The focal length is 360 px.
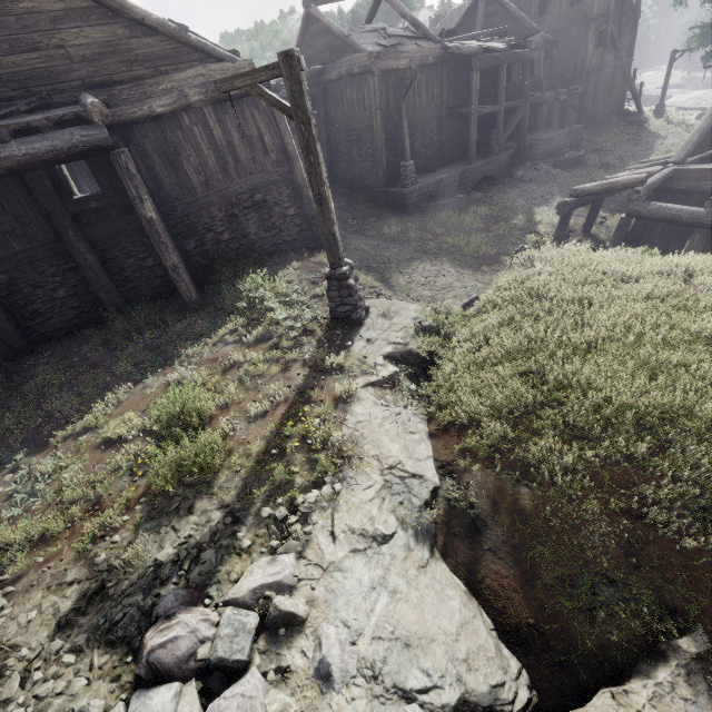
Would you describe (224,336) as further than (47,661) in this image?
Yes

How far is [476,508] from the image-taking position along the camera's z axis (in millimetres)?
4355

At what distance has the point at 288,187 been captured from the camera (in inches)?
483

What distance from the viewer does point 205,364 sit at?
7633 mm

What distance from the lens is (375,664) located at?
3.21 m

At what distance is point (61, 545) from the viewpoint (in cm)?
464

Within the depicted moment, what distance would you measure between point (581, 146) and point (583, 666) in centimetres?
3115

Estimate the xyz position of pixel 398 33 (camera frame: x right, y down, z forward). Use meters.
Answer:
(2.23, -16.79, 18.56)

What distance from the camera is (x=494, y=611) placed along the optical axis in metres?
3.82

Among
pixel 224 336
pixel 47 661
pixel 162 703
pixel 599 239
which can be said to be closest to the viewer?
pixel 162 703

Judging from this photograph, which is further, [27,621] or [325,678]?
[27,621]

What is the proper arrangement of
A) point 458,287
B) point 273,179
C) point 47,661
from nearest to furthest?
1. point 47,661
2. point 273,179
3. point 458,287

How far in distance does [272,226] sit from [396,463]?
1029 cm

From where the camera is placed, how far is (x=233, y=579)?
3.92m

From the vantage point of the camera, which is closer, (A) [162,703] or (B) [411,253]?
(A) [162,703]

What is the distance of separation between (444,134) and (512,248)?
1052cm

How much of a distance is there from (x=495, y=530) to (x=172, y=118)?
12.4m

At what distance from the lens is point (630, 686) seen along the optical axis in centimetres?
300

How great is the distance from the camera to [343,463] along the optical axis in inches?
199

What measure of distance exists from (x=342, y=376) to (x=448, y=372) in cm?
192

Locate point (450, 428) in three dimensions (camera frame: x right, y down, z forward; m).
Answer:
(1.42, 1.10, 5.39)

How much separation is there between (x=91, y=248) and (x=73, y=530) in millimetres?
8282

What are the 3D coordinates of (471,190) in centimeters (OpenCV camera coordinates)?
(680, -975, 2102)
